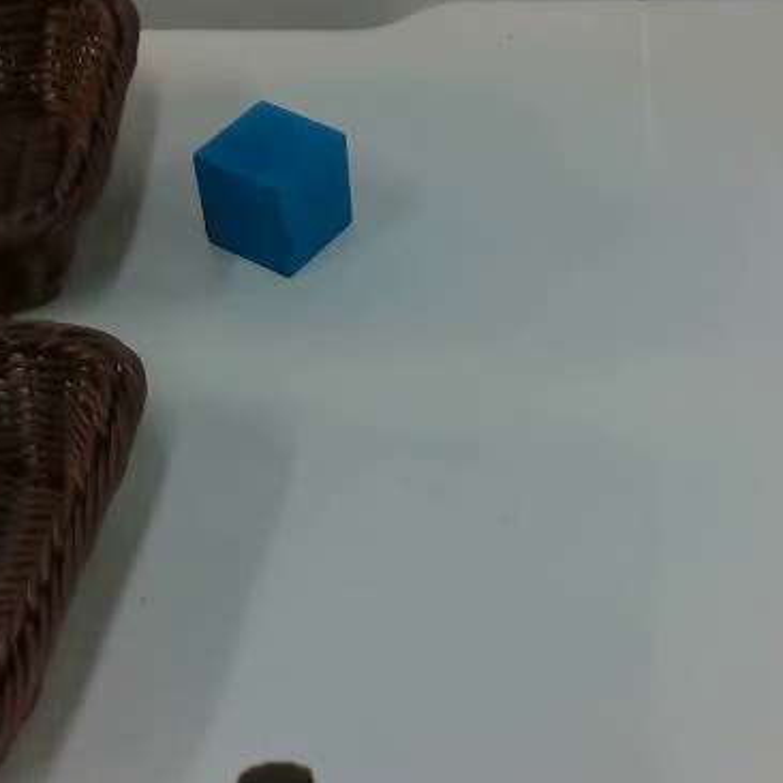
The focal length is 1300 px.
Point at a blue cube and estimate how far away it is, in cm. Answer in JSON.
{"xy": [272, 187], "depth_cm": 55.2}
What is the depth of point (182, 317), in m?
0.574
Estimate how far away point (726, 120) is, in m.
0.646
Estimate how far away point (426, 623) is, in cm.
46.1
